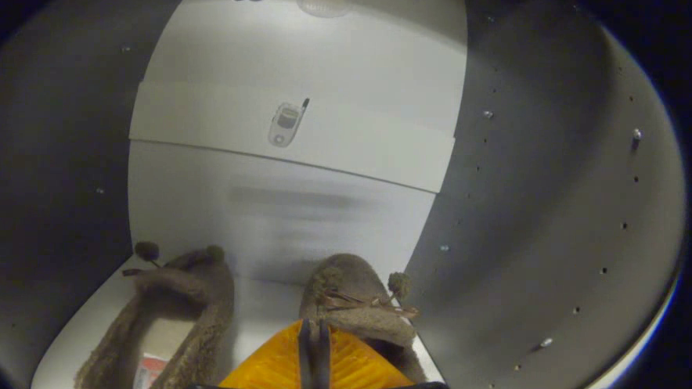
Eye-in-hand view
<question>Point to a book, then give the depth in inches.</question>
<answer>This photo doesn't show any book.</answer>
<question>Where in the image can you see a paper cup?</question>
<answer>I don't see a paper cup.</answer>
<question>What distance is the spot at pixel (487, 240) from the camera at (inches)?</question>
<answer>Approximately 7 inches</answer>
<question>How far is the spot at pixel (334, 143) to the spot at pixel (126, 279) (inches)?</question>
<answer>Approximately 11 inches</answer>
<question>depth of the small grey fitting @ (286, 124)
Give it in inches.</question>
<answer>Approximately 9 inches</answer>
